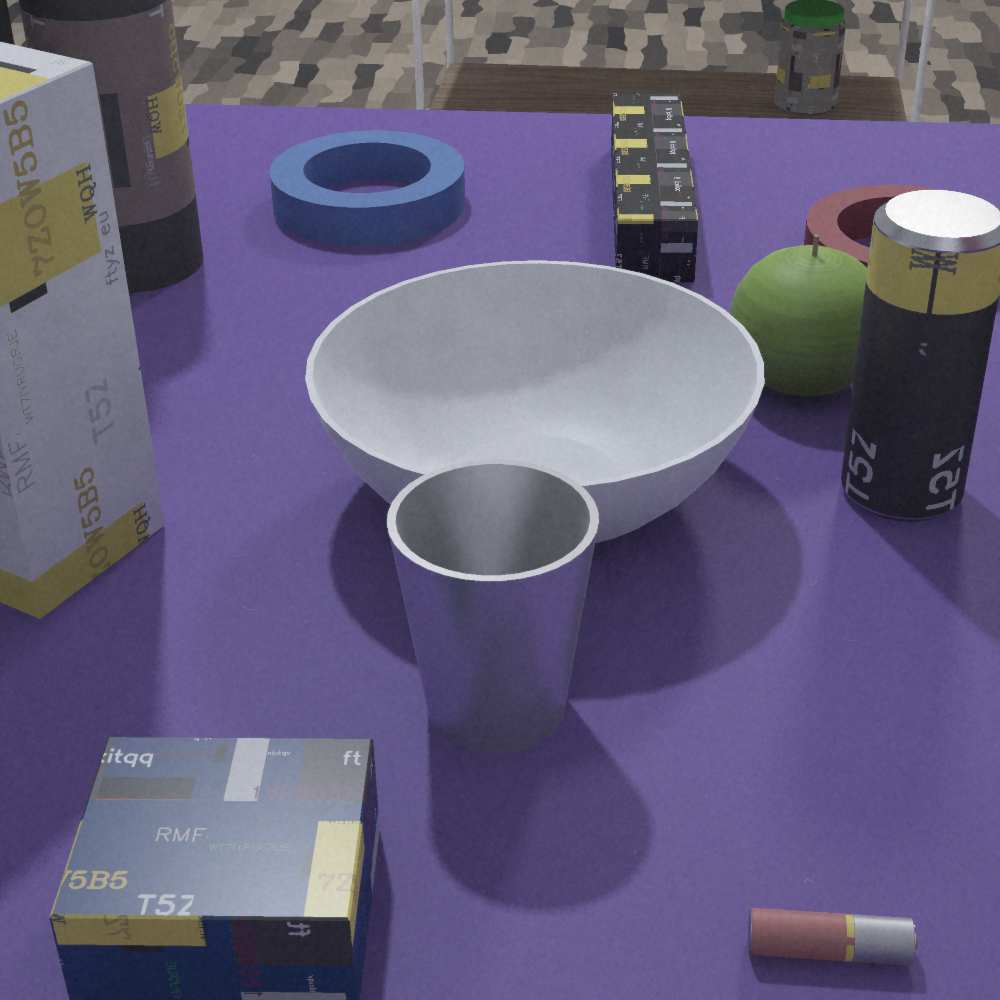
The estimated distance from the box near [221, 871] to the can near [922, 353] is 34.7cm.
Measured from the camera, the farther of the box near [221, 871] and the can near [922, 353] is the can.
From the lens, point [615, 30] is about 376.0cm away.
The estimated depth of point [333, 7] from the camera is 392.4cm.
